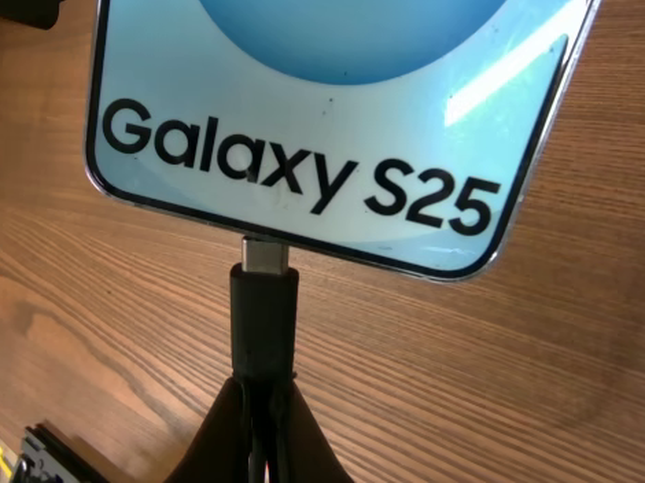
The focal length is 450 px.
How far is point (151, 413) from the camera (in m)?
0.428
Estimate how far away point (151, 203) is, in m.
0.075
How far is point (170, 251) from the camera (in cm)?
43.7
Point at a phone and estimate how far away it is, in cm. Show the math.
Position in the image: (319, 118)
Edge pixels: (87, 135), (546, 135)
Apparent size = 546 − 87 = 459 px
Physical size ≈ 7.0 cm
Distance from the camera = focal length × physical size / apparent size = 450 × 7.0 / 459 = 6.9 cm
